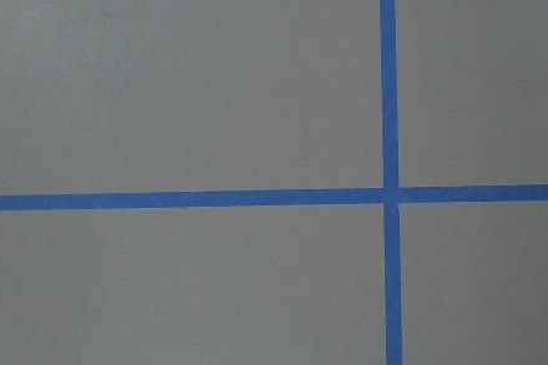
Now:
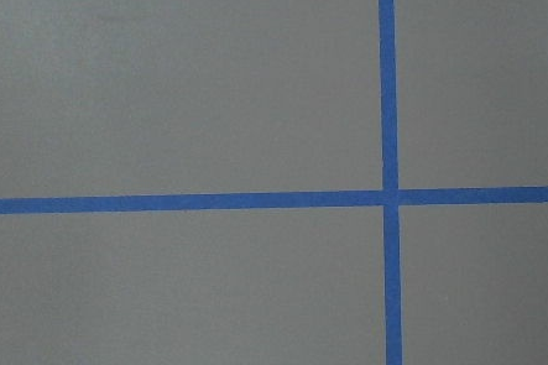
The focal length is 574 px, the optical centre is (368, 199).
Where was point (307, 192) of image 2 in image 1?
[307, 190]
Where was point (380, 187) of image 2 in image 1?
[380, 185]
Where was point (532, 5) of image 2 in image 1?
[533, 3]
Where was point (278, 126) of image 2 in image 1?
[279, 124]
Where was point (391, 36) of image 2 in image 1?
[392, 33]
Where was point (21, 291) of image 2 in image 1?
[20, 288]
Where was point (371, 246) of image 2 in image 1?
[371, 244]
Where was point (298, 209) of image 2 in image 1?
[298, 207]
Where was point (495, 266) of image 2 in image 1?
[495, 264]
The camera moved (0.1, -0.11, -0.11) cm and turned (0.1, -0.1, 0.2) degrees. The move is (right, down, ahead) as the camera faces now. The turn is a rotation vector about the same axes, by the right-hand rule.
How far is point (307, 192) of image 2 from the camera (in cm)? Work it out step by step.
Same point in image 1: (307, 190)
Lens distortion: small
With the camera's turn undone = (307, 190) rotated by (-0.1, 0.1, -0.2) degrees = (308, 191)
Parallax in x = 308 − 307 = 1 px, too small to triangulate
Depth ≈ 37.6 cm
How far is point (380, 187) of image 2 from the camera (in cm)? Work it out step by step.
Same point in image 1: (380, 185)
Lens distortion: small
With the camera's turn undone = (380, 185) rotated by (-0.1, 0.1, -0.2) degrees = (381, 186)
Parallax in x = 381 − 380 = 1 px, too small to triangulate
Depth ≈ 37.4 cm
